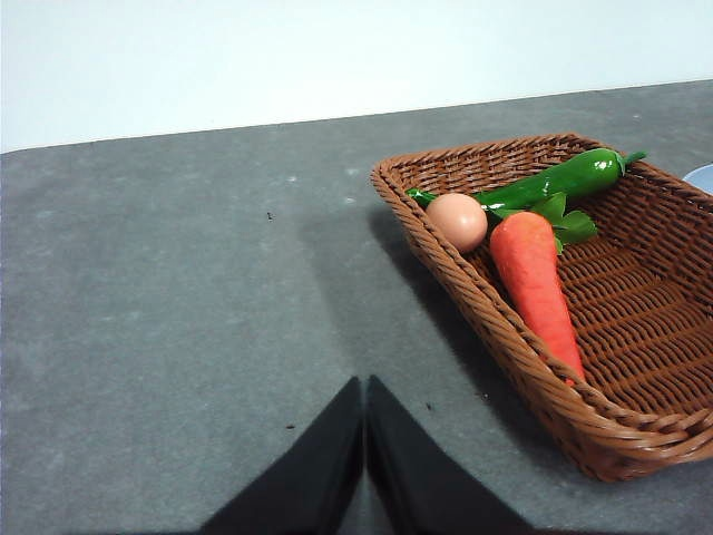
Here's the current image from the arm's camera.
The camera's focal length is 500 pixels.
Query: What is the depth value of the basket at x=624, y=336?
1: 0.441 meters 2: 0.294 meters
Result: 2
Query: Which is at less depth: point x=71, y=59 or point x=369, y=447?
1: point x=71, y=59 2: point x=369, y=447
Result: 2
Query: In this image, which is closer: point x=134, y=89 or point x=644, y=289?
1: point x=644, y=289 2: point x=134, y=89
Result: 1
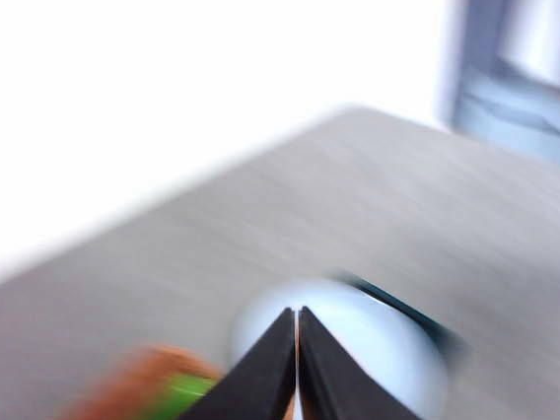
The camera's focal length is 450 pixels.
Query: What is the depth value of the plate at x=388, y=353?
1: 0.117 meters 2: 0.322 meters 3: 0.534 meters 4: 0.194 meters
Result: 3
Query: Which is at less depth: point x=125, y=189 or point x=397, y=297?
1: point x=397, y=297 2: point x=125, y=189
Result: 1
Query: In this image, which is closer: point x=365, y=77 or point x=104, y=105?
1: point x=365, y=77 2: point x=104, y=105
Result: 2
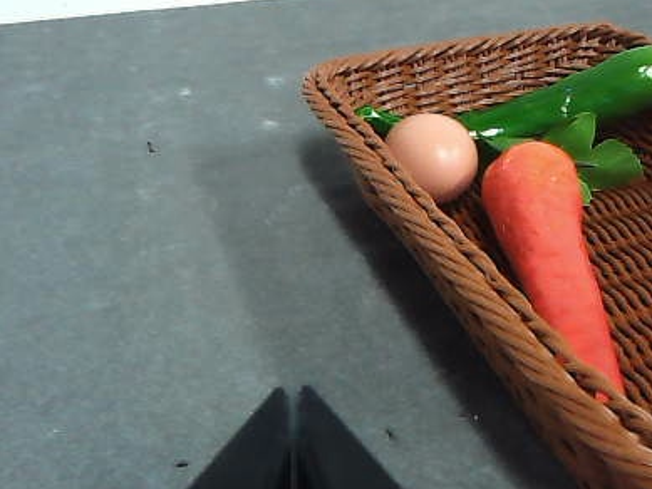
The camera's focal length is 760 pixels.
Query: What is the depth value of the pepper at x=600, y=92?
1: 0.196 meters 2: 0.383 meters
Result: 2
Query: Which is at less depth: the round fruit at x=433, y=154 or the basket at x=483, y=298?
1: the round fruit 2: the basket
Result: 2
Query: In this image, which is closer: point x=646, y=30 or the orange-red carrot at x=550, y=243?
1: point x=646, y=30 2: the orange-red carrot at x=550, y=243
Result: 2
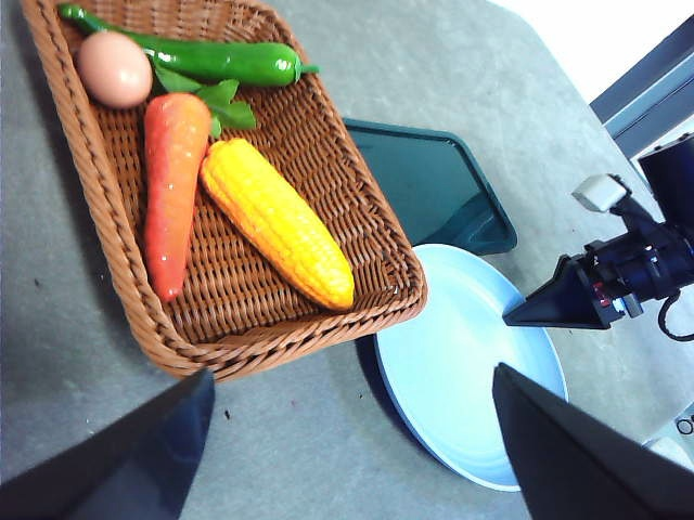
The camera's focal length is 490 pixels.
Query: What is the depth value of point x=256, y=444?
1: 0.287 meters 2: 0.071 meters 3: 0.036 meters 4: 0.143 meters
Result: 1
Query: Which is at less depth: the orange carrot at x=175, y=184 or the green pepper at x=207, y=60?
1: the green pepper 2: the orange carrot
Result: 2
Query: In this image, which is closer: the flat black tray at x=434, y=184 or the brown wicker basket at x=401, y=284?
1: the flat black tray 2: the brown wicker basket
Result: 2
